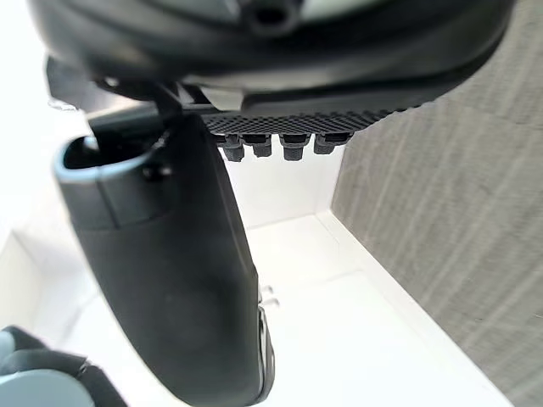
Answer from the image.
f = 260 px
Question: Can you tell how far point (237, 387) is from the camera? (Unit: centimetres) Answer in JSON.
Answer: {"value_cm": 6.9}

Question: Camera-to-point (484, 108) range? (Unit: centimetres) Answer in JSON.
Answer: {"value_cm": 64.9}

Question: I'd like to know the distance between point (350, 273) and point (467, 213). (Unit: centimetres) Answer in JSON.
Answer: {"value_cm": 45.6}

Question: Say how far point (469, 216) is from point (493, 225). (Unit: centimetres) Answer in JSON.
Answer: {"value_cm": 6.4}

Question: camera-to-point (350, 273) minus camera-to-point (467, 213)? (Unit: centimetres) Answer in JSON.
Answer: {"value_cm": 28.2}

